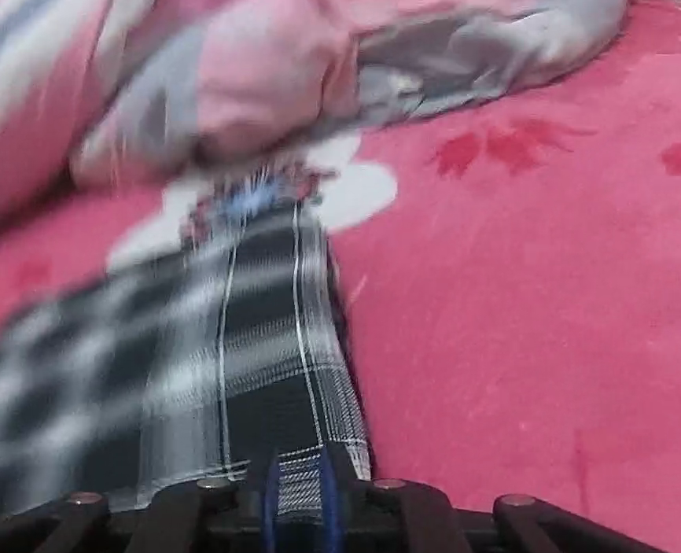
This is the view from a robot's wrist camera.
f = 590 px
The picture puts point column 599, row 514 at a depth of 16 cm.
Point column 112, row 35 has a depth from the camera of 54 cm.
In this image, the depth of point column 396, row 174 is roughly 43 cm.
Point column 547, row 346 is at a depth of 24 cm.
